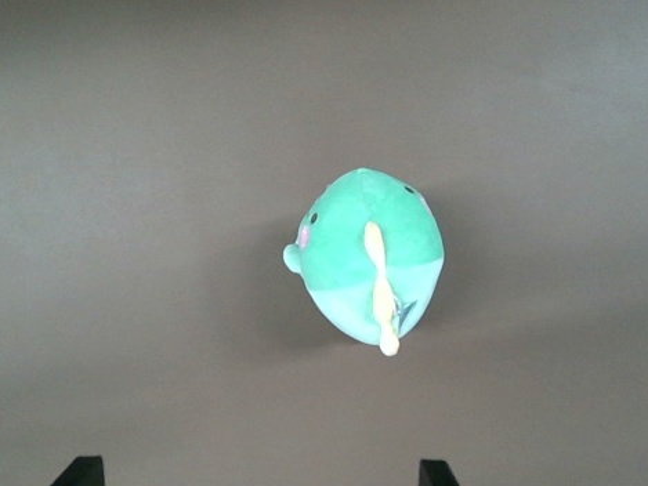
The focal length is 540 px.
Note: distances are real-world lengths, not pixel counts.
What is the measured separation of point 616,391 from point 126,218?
524 mm

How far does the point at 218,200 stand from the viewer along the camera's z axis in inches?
20.91

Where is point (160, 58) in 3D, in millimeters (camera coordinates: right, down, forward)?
(-158, -178, 523)

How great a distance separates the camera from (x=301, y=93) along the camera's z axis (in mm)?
524

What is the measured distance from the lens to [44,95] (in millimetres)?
527

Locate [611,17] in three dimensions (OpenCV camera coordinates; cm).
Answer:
(26.5, -20.8, 51.6)

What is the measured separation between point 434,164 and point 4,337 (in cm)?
47.8

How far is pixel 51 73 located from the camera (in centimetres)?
52.6

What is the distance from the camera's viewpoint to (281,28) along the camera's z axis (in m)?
0.520

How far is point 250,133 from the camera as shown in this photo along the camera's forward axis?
1.728 feet

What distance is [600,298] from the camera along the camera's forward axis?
532 mm

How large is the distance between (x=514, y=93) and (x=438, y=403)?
0.313 metres

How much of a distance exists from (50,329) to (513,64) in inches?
20.93

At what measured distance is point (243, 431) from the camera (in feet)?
1.793

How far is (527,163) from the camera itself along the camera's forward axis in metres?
0.525

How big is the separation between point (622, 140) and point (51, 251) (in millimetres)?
572

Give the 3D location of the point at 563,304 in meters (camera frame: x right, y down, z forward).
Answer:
(0.236, 0.061, 0.533)

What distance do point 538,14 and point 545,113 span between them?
9.1 cm
